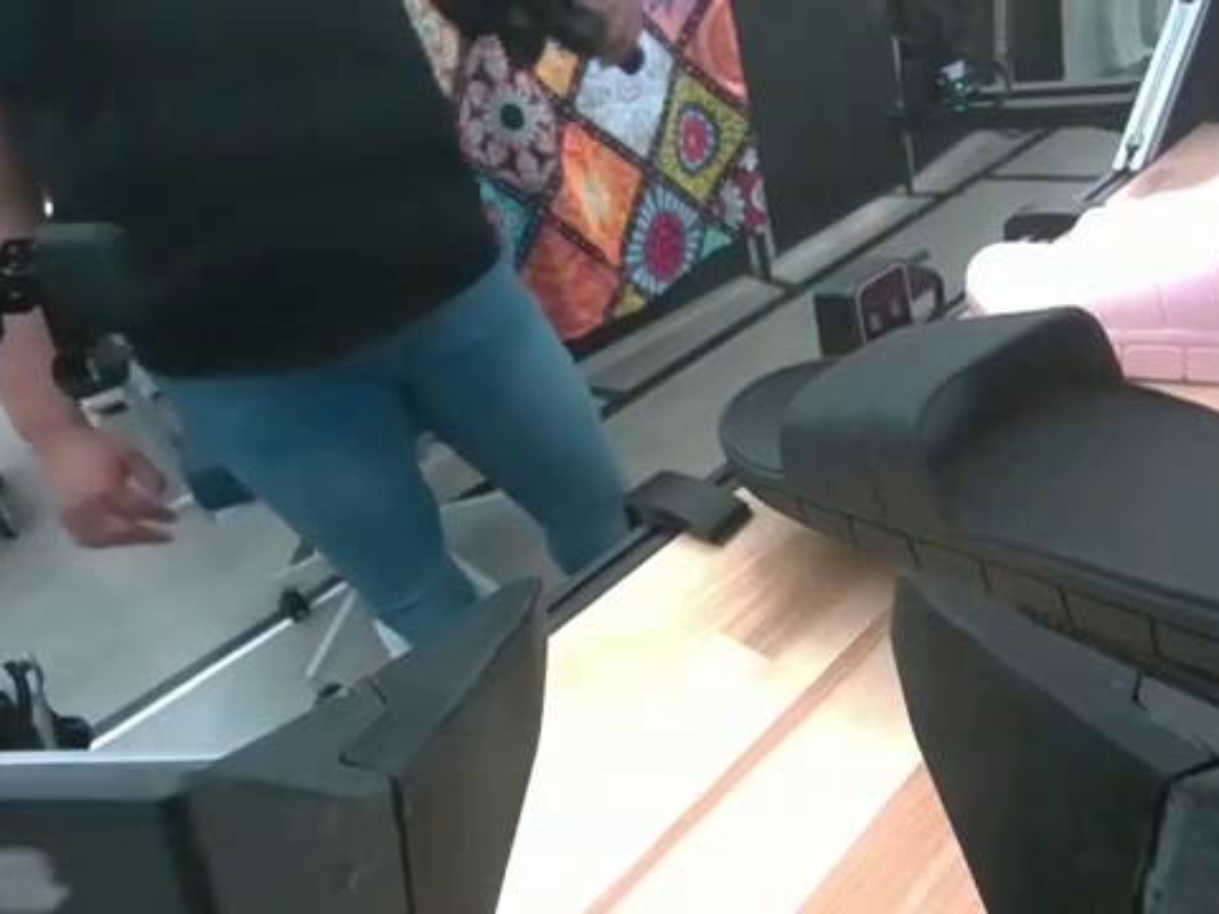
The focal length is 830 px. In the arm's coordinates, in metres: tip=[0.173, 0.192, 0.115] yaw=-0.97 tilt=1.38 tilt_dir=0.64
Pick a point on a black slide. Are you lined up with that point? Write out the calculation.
Black slide: pixel (1100, 483)
Where the gripper would land if lowered straight down: below the image
Error right in the image ≈ 0.107 m
Error up in the image ≈ 0.116 m
Image right, in the arm's axes = (cos(yaw), sin(yaw)) = (cos(-0.97), sin(-0.97)) = (0.565, -0.825)
Image up, in the arm's axes = (-sin(yaw), cos(yaw)) = (0.825, 0.565)
Move = error right × image right + error up × image up = 0.107 × (0.565, -0.825) + 0.116 × (0.825, 0.565) = (0.156, -0.023) m
Goal = tip + move = (0.173, 0.192) + (0.156, -0.023) = (0.329, 0.169) m
Length of the move = √(0.156² + (-0.023)²) = 0.158 m
Lined up (within 0.02 m)? 0.158 ≥ 0.02, so no
